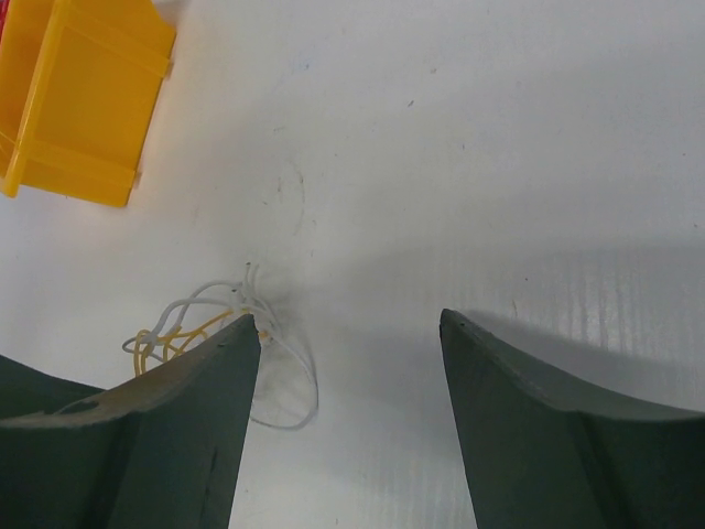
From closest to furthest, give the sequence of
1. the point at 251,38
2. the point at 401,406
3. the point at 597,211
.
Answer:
the point at 597,211 → the point at 401,406 → the point at 251,38

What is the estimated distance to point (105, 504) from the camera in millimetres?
61

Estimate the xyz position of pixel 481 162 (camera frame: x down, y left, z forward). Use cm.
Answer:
(-4.3, -5.1, 17.1)

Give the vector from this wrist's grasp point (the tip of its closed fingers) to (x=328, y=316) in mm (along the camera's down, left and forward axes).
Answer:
(5, 11, 57)

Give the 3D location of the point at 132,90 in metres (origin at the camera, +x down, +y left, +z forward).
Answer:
(-0.133, 0.165, 0.317)

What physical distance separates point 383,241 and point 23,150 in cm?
24.9

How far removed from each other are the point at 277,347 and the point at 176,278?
10.7cm

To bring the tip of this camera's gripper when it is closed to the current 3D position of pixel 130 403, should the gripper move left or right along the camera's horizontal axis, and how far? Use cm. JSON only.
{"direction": "left", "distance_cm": 3.7}

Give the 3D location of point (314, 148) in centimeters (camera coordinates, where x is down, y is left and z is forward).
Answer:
(-6.5, 2.1, 22.7)

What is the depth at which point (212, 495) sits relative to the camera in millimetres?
98

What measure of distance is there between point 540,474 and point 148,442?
0.065 m

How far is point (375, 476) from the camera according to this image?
181 millimetres

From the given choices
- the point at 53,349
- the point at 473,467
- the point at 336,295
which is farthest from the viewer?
the point at 53,349

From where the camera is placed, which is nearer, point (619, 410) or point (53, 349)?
point (619, 410)

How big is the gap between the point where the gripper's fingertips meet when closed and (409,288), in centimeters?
4.3

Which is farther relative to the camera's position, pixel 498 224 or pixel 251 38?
pixel 251 38

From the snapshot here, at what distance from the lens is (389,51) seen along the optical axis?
0.676 ft

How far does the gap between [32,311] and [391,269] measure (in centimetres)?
42.7

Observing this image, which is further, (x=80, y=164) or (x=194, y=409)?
(x=80, y=164)

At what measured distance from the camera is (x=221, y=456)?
0.345ft

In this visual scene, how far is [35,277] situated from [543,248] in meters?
0.495

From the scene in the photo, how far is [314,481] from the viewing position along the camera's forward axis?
0.655ft

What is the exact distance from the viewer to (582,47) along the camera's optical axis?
0.154 meters

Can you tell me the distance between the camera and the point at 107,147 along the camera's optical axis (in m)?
0.315

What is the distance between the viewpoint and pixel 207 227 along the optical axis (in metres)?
0.274

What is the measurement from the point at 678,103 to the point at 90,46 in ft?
1.088

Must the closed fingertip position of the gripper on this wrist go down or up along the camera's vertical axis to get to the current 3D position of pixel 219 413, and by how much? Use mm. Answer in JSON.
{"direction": "down", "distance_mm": 17}
